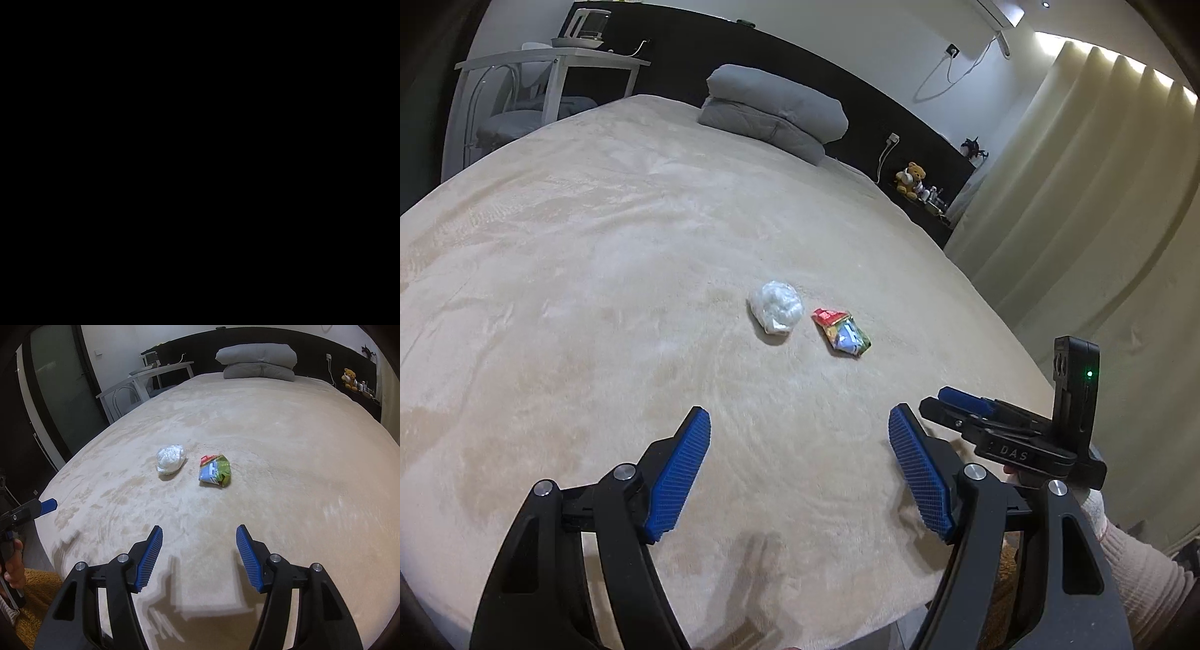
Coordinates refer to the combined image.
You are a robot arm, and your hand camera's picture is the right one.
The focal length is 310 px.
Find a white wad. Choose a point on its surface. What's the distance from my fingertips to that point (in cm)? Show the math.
Where the fingertips would meet: pixel (801, 414), depth ≈ 13.1 cm
White wad: pixel (777, 312), depth ≈ 29.7 cm
Ahead = object depth − fingertip depth = 29.7 − 13.1 = 16.6 cm
Right of the fingertips ≈ -2.4 cm
Down from the fingertips ≈ -5.5 cm
Straight-line distance = √(ahead² + right² + down²) = √(16.6² + (-2.4)² + (-5.5)²) = 17.7 cm
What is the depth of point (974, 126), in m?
1.717
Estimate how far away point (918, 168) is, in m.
1.832
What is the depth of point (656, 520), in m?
0.062
